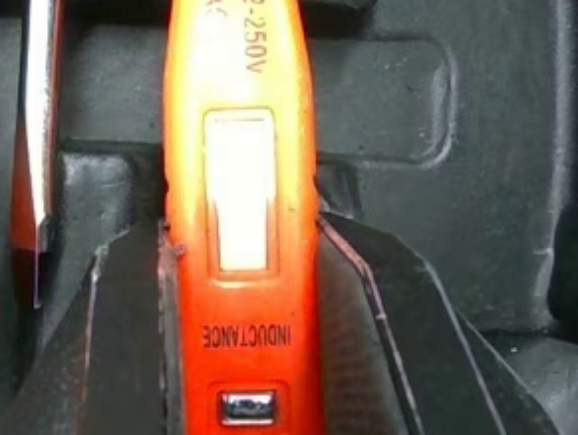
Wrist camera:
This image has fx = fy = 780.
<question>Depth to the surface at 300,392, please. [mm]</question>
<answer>Maybe 89 millimeters.</answer>
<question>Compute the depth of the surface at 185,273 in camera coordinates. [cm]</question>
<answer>The surface at 185,273 sits about 8.8 centimeters away.</answer>
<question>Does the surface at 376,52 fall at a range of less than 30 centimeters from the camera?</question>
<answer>yes</answer>
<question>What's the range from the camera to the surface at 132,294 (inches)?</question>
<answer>I'd estimate 2.9 inches.</answer>
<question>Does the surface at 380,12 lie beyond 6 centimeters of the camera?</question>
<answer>yes</answer>
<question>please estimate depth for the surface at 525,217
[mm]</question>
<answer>Looks like 137 millimeters.</answer>
